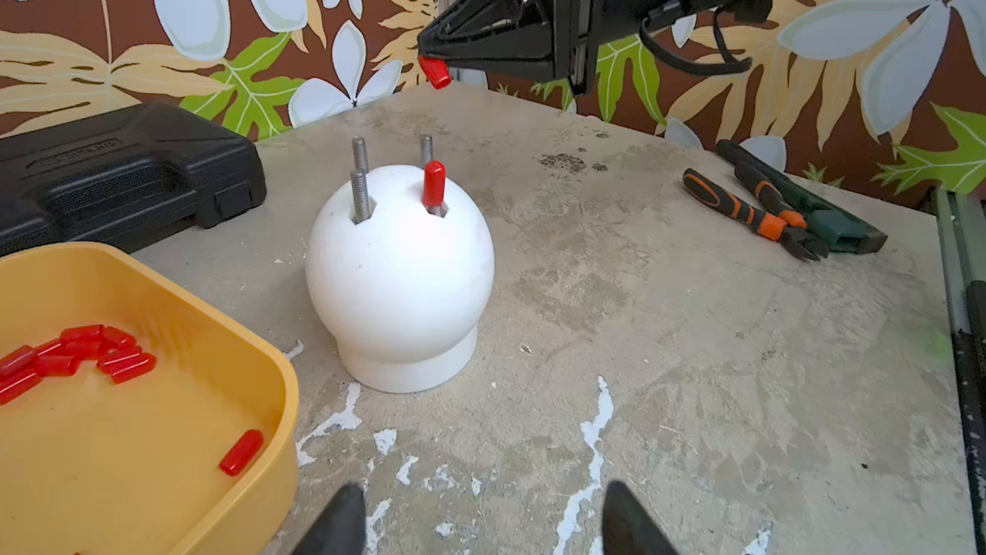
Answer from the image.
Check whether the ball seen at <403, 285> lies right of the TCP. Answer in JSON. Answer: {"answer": false}
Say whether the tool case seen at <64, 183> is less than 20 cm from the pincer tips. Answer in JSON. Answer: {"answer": false}
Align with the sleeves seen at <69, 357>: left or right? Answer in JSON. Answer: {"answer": "left"}
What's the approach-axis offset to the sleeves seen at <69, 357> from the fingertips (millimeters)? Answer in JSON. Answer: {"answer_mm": 172}
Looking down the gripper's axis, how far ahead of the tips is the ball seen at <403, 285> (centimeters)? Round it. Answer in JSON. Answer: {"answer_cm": 16}
